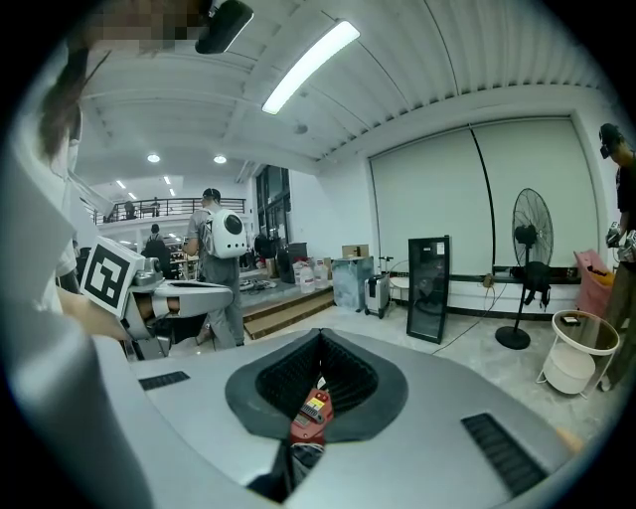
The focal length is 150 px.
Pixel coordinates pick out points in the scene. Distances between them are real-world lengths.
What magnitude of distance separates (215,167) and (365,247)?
6.854 m

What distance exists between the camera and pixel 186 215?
4.982m

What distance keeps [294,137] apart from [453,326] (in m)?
3.680

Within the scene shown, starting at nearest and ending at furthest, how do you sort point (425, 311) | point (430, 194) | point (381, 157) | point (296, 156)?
point (425, 311) < point (430, 194) < point (381, 157) < point (296, 156)

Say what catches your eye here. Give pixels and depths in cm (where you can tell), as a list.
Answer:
- red vacuum cleaner [310,412]
- black cabinet [429,289]: 125.0 cm
- standing fan [533,263]

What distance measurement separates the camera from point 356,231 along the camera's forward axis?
2.702 m

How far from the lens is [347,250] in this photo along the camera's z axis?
9.269ft

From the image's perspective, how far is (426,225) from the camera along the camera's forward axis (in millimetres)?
1982

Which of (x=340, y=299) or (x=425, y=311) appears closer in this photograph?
(x=425, y=311)

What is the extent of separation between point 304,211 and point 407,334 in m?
3.381

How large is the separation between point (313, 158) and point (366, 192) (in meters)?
1.519

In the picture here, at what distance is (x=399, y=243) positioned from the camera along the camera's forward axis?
233.4 cm

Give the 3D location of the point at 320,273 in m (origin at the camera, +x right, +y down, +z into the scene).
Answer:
(-0.015, 0.362, 3.004)

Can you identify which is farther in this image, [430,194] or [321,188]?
[321,188]

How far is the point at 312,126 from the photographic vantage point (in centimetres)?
197.1

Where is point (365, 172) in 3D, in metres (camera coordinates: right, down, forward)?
(0.781, -1.486, 2.400)

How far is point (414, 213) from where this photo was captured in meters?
2.082

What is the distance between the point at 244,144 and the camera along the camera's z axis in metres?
1.997
